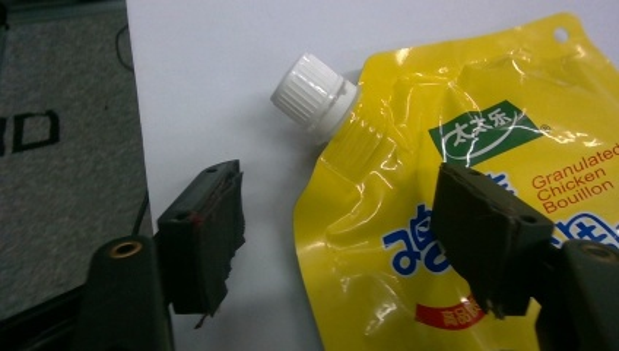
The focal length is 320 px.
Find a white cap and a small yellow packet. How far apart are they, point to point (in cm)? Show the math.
White cap: at (314, 95), depth ≈ 9.8 cm
Small yellow packet: at (497, 103), depth ≈ 10.0 cm
Offset across the image ≈ 5.8 cm
Depth offset = 10.0 - 9.8 = 0.2 cm
Straight-line distance = sqrt(offset across the image^2 + depth offset^2) = sqrt(5.8^2 + 0.2^2) = 5.8 cm
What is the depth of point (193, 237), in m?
0.063
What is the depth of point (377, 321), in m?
0.088
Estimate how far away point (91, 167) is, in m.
0.781
